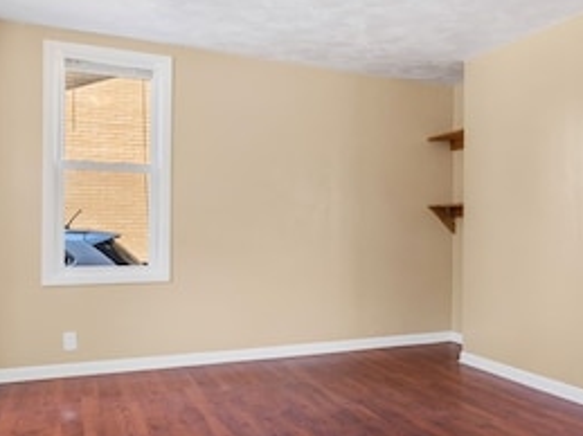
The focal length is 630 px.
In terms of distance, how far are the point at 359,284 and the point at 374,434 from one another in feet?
8.07

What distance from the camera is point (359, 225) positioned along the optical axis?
5846 mm

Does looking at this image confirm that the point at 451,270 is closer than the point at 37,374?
No

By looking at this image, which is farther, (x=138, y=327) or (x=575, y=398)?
(x=138, y=327)

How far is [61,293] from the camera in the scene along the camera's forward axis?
16.8 ft

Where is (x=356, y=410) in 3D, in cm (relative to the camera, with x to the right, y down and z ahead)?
(43, 121, 394)

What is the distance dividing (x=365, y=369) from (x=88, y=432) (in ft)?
6.89

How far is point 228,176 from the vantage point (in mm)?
5506

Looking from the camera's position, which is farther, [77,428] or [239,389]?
[239,389]

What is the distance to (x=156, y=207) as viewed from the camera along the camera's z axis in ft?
17.5

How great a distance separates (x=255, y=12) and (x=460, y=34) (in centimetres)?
146

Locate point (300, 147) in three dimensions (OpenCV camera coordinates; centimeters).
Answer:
(12, -62, 568)

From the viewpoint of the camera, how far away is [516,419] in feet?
11.8

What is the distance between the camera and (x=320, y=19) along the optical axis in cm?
436

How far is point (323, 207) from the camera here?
5.75 m

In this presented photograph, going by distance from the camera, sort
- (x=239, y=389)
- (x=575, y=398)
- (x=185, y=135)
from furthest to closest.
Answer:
(x=185, y=135) → (x=239, y=389) → (x=575, y=398)

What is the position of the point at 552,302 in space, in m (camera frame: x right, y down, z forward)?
(1.84, 0.59, 4.16)

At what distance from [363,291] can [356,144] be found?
1.35 meters

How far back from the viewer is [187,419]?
393cm

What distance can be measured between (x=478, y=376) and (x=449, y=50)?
258cm

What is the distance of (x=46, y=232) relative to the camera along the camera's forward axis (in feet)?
16.7

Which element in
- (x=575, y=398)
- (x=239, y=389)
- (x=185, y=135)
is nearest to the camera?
(x=575, y=398)

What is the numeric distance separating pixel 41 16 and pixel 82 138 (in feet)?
2.92
